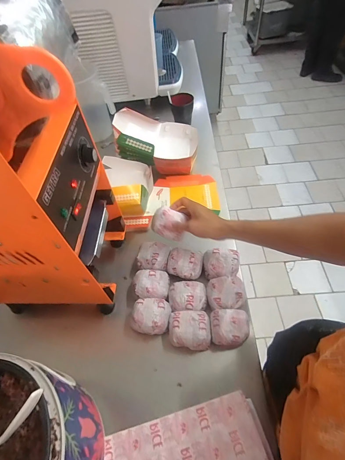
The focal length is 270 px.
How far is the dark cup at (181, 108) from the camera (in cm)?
93.3
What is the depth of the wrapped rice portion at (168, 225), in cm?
60.2
